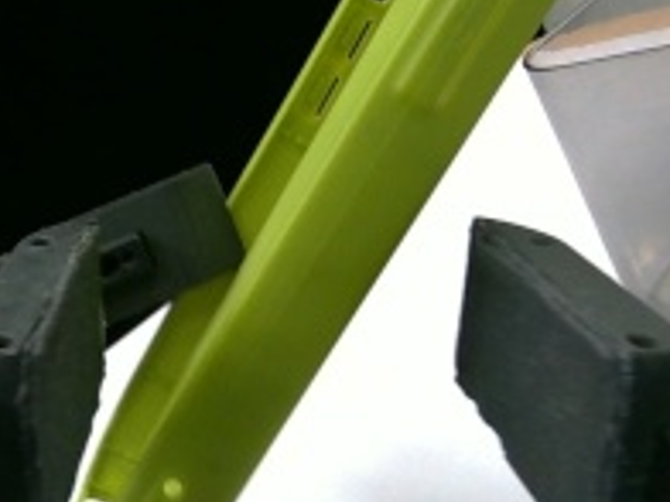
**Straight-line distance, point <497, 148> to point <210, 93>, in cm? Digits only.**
100.2

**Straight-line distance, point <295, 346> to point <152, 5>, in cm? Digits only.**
128.3

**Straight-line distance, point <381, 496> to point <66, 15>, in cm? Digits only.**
113.9

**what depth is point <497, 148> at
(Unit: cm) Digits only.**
44.5

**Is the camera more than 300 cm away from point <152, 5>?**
no

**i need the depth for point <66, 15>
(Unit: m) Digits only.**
1.175

